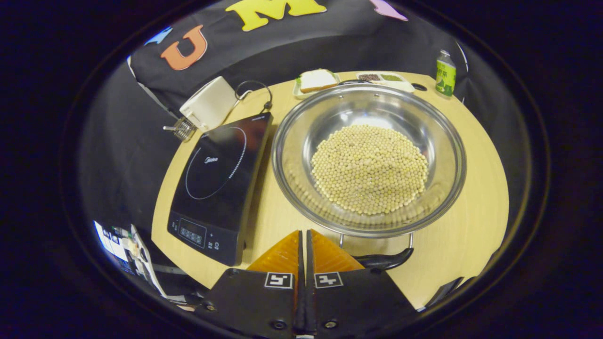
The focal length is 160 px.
Please give distance of the toaster at (207,109) from the spot at pixel (420,202). Measure in cm. Tell me briefly.

The distance is about 61.5 cm.

Estimate the distance that separates the pot at (369,160) and the cooktop at (219,181). Measure in cm. Tell me briefly.

Somewhere around 27.8 cm.

Find the real distance, not the image one, between the spot at pixel (354,74) and the spot at pixel (408,262). Measure in cm. Tell me briefly.

The distance is about 60.5 cm.

How far away from the viewer does the toaster at (207,109) sit in cm? Tell me briefly.

Estimated at 39.9 cm.

